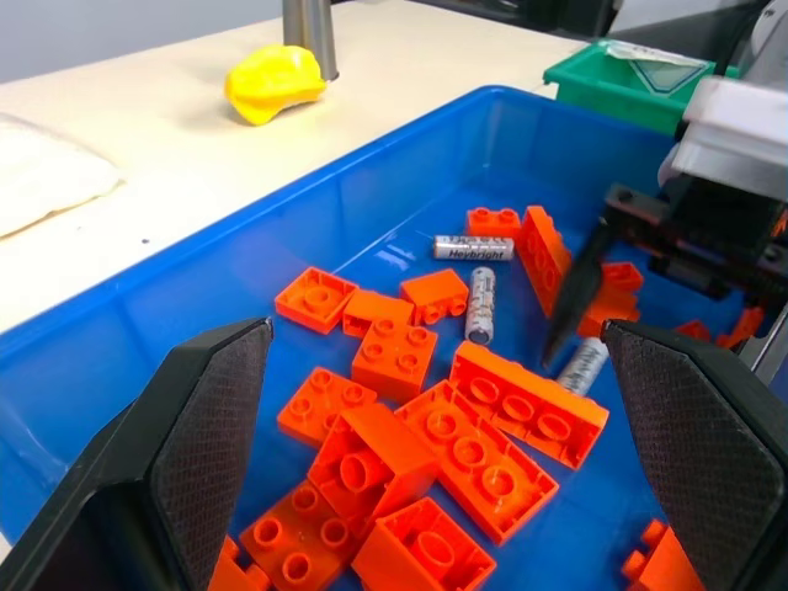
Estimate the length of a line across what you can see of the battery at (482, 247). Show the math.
Real span ≈ 4.5 cm
Opposite edges: (433, 246), (513, 249)
Span in the image = √((513 − 433)² + (249 − 246)²) = 80 px
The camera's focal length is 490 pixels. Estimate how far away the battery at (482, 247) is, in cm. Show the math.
Distance from the camera = focal length × real span ÷ span in the image = 490 × 4.5 ÷ 80 = 27.6 cm
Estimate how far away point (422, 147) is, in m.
0.29
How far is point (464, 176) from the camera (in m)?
0.34
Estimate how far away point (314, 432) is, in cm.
18.7
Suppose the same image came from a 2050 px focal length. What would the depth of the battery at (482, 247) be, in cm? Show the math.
Distance from the camera = focal length × real span ÷ span in the image = 2050 × 4.5 ÷ 80 = 115.3 cm
